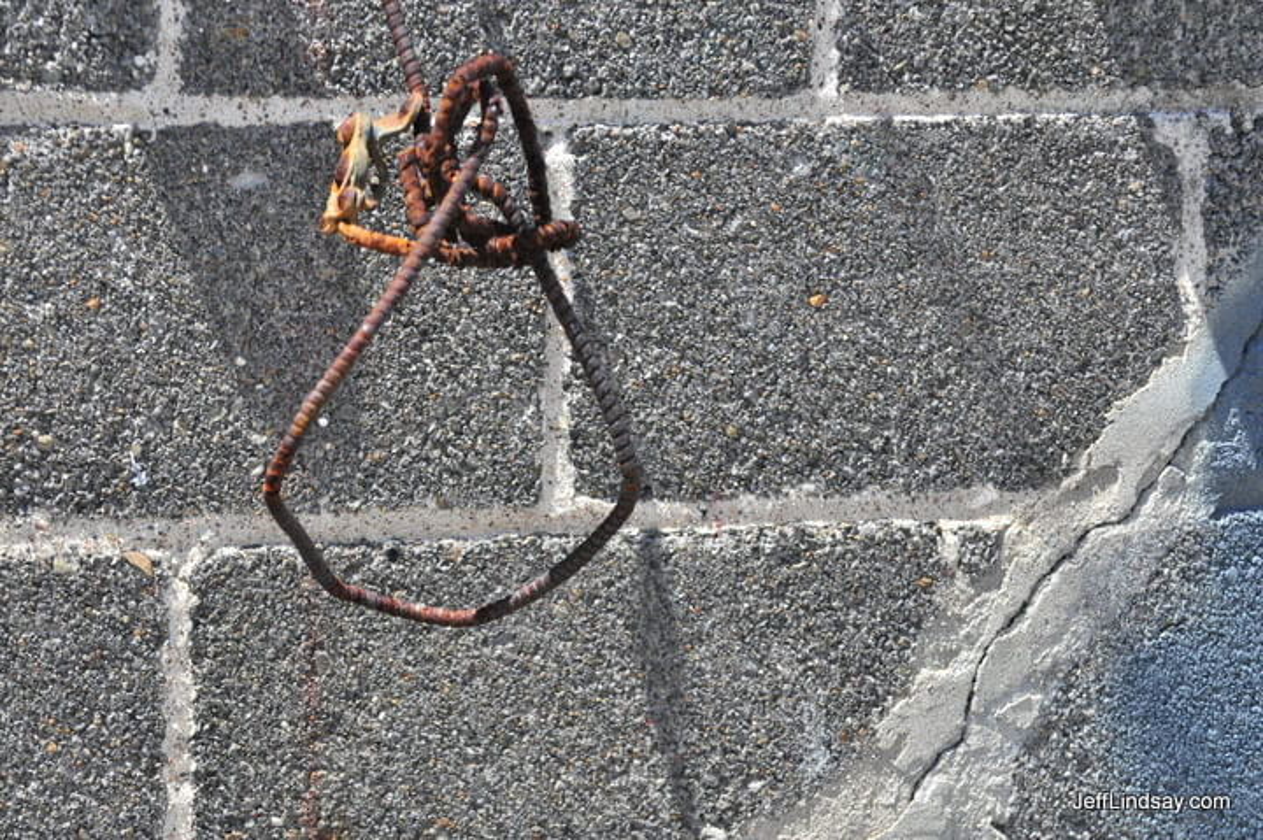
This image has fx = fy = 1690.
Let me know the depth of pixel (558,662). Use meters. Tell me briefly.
I'd say 0.871 metres.
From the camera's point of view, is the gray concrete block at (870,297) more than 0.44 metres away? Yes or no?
Yes
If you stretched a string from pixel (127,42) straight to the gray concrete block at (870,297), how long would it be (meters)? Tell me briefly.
Roughly 0.398 metres in a straight line.
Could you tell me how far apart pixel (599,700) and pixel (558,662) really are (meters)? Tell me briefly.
The distance is about 0.029 metres.
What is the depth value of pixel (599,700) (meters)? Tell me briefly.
Close to 0.873 metres.
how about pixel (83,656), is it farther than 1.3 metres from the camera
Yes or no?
No
